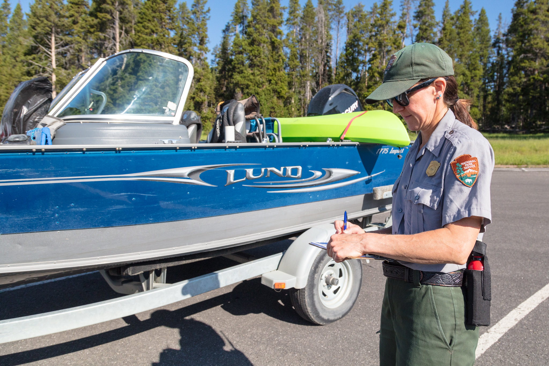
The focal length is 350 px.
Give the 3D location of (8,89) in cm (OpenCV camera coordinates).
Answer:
(-1960, -687, 2569)

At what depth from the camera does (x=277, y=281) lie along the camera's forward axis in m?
3.06

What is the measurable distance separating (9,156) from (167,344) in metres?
2.01

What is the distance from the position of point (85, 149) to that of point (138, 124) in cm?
96

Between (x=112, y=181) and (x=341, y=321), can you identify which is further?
(x=341, y=321)

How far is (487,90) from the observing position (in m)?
65.0

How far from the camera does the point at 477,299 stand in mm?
1318

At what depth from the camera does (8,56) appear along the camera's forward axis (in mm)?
34750

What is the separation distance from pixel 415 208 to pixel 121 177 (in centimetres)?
196

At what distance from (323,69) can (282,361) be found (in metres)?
53.2

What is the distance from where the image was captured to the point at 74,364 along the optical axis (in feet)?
9.28

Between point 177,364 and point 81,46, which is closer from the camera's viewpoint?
point 177,364

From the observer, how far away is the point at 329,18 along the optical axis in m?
52.3

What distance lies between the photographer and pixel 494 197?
9.66 m

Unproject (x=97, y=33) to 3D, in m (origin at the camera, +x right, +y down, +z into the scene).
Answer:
(-16.53, -13.93, 32.62)

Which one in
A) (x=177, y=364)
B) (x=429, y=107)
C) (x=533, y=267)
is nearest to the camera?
(x=429, y=107)

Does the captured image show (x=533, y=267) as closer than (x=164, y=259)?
No

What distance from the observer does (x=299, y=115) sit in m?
42.0

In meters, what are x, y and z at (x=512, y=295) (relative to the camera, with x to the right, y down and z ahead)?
(2.76, 1.31, 4.05)

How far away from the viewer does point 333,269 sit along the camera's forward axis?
11.7 feet

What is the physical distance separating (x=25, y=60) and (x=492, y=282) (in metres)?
35.7

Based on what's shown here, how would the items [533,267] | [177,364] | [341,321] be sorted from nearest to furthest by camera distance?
[177,364] < [341,321] < [533,267]

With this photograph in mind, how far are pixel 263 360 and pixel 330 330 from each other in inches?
31.6
